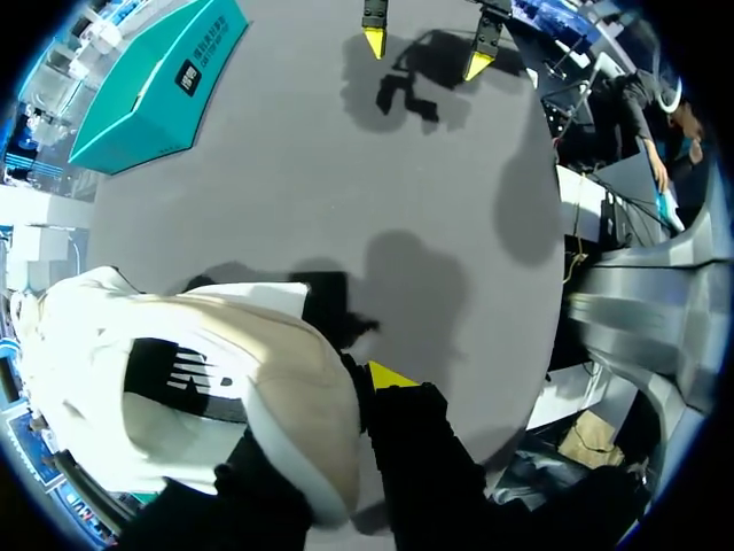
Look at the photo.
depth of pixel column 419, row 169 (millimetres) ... 286
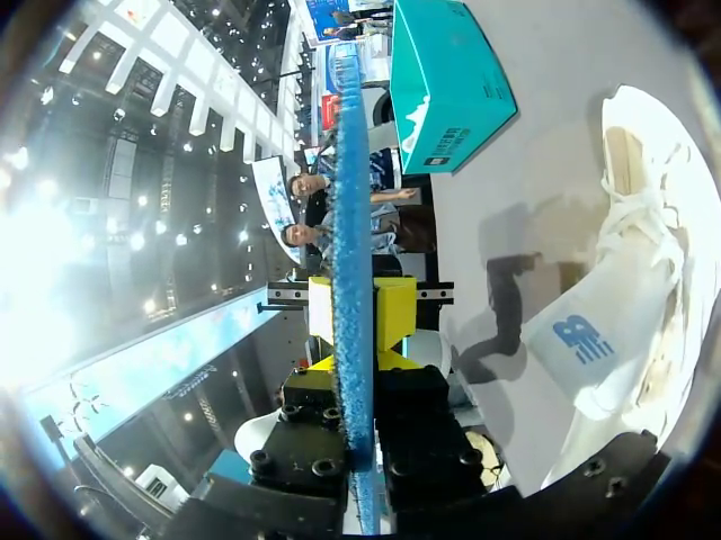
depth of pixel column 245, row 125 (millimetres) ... 5674
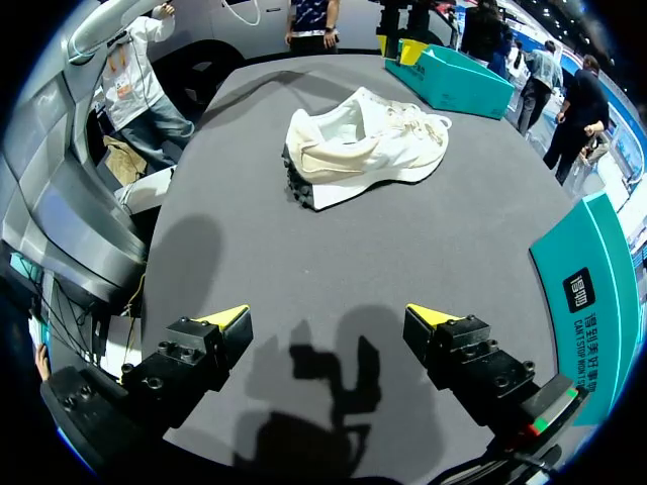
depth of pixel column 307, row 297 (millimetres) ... 226
